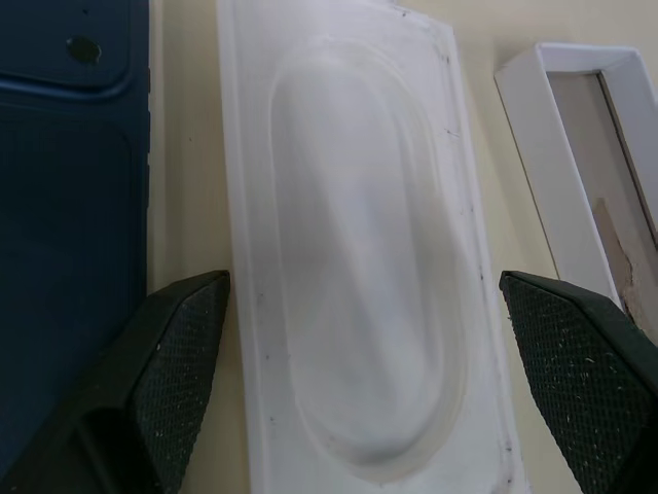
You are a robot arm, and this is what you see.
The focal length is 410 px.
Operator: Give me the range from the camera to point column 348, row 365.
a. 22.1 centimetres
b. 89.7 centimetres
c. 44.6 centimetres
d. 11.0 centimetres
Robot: d. 11.0 centimetres
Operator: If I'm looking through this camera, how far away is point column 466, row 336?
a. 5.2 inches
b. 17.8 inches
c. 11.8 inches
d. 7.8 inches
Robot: a. 5.2 inches
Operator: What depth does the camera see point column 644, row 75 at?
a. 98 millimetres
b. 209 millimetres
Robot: b. 209 millimetres
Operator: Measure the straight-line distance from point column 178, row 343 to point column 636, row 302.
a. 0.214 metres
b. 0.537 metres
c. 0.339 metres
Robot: a. 0.214 metres
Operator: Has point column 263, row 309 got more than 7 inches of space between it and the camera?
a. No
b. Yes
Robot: a. No
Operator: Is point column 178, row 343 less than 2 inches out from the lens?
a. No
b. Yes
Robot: a. No
